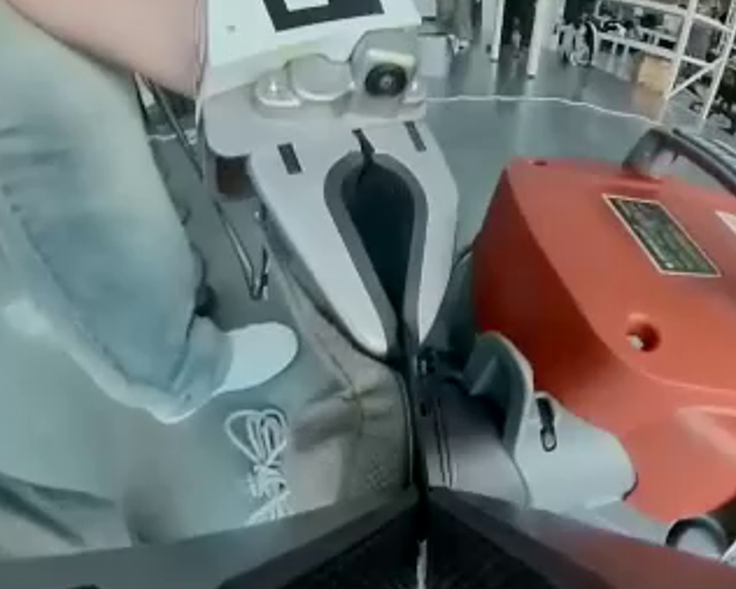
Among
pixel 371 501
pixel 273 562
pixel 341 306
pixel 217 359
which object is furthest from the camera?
pixel 217 359

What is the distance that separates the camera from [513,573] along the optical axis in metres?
0.061

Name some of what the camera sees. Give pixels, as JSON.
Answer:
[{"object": "grey fabric dust bag", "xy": [310, 420]}]

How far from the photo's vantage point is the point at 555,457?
110 millimetres

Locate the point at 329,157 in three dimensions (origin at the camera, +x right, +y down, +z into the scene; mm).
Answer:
(-17, -58, 146)

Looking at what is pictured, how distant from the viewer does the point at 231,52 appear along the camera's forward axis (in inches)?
4.67

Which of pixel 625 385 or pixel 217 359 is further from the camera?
pixel 217 359

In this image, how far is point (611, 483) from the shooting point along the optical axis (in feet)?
0.356

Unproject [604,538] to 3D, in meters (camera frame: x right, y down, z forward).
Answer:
(0.052, 0.056, 0.058)

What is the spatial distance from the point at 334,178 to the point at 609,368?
128mm

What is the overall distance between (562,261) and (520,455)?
0.244 feet

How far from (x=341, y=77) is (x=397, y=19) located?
0.034 meters

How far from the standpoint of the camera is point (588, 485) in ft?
0.358

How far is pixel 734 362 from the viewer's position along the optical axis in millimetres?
85

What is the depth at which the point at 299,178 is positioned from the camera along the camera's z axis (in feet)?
0.464

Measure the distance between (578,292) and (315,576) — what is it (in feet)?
0.384

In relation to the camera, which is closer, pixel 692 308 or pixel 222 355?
pixel 692 308

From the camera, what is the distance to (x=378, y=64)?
12.8 cm
